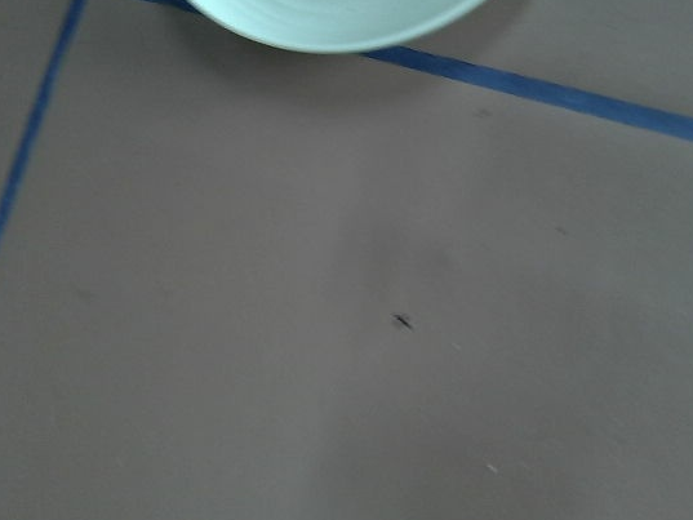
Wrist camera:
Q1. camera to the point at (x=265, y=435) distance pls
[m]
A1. Looks like 0.304 m.

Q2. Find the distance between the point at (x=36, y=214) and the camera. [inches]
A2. The depth is 13.7 in.

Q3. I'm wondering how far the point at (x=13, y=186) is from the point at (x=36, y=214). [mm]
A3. Just about 25 mm.

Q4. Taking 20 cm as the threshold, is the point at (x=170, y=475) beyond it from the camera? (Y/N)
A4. Y

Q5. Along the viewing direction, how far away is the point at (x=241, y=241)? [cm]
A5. About 31.5 cm from the camera.

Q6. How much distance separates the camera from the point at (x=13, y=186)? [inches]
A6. 13.9 in or so.

